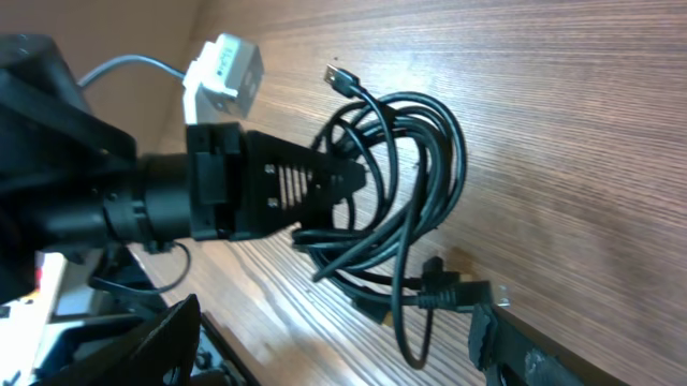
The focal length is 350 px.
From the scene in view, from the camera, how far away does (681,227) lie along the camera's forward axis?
22.2 centimetres

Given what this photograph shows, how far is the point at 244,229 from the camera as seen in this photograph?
0.666ft

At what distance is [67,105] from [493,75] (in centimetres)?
32.0

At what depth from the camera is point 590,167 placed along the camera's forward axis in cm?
25.8

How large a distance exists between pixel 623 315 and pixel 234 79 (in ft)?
0.989

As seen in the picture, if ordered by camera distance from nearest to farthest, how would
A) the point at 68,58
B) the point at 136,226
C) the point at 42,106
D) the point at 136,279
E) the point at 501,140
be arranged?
the point at 42,106 < the point at 136,226 < the point at 501,140 < the point at 68,58 < the point at 136,279

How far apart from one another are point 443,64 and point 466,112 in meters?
0.060

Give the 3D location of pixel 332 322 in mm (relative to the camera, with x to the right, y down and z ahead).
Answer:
(-9, 148, 395)

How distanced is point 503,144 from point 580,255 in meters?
0.106

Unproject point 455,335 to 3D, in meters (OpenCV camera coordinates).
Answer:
(0.101, 0.125, 0.303)

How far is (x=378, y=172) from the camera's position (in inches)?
9.04

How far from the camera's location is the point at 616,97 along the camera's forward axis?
25.5 cm

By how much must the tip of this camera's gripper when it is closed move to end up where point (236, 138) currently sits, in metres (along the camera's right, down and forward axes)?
(-0.057, -0.065, 0.099)

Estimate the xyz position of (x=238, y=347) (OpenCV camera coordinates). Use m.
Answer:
(-0.145, 0.224, 0.498)

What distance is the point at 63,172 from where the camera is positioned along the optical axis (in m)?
0.187

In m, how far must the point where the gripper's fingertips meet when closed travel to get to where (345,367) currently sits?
0.318

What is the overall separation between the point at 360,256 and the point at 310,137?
301 mm

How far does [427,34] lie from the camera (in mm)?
372

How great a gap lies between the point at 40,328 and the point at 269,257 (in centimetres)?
218.0

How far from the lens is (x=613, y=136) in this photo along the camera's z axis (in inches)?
9.94

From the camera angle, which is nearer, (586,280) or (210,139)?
(210,139)

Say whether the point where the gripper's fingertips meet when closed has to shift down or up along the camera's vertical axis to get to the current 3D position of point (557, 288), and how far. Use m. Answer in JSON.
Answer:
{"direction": "down", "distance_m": 0.038}

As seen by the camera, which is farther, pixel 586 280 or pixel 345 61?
pixel 345 61

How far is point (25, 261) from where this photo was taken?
0.645 feet

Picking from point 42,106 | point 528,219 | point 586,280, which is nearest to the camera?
point 42,106

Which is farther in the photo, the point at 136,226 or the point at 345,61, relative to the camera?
the point at 345,61

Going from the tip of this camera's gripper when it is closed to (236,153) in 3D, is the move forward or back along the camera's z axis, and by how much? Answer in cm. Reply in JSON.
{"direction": "forward", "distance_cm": 10.0}
